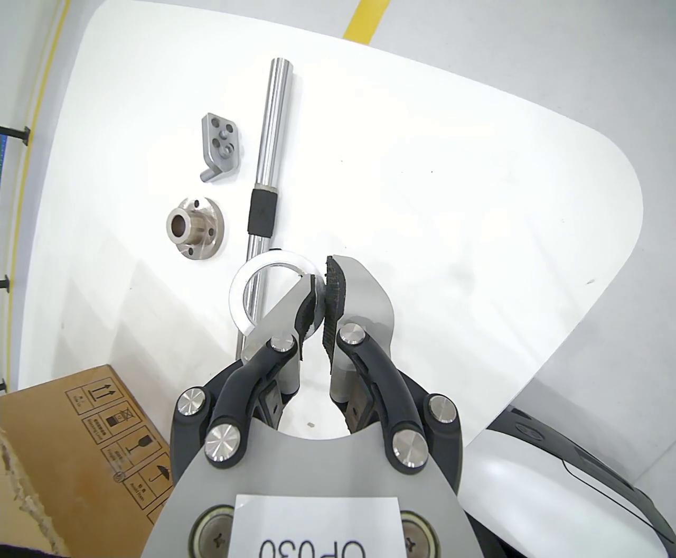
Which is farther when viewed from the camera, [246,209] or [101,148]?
[101,148]

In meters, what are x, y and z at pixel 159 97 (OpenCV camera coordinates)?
(-0.163, -0.168, 0.238)

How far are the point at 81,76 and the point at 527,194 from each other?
20.13 inches

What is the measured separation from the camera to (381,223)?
0.518 ft

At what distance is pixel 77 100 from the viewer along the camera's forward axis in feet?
1.010

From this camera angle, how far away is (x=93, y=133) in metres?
0.293

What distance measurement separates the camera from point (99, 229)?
0.294 metres

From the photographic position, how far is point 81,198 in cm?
31.0

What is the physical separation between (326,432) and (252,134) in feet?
0.761

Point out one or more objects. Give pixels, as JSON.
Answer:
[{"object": "metal ring", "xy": [237, 298]}]

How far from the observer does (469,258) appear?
5.45 inches

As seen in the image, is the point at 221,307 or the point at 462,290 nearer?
the point at 462,290

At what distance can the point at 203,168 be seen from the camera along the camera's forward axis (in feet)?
0.712

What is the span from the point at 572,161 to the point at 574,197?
18mm

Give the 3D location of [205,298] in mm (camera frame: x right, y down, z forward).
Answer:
(-107, 27, 224)

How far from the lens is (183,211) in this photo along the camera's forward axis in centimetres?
19.5

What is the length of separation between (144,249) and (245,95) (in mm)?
181
